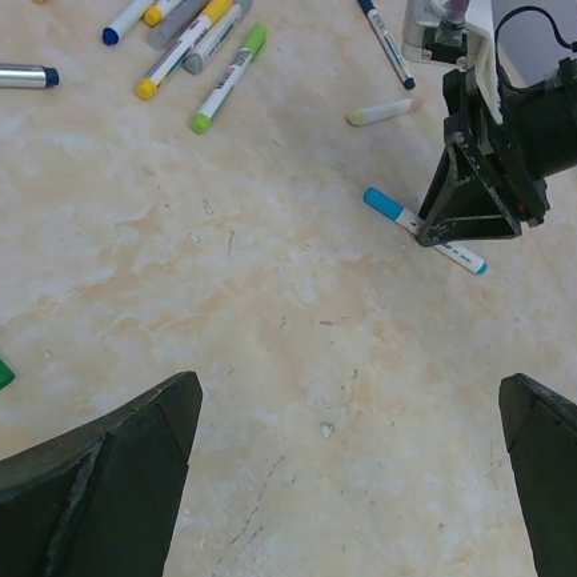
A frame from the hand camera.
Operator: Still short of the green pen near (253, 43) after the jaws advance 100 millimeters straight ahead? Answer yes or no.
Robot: Yes.
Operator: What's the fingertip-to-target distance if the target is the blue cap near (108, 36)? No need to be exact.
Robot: Approx. 292 millimeters.
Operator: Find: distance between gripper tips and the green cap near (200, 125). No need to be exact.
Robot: Approx. 242 millimeters.
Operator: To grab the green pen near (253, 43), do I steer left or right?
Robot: Left.
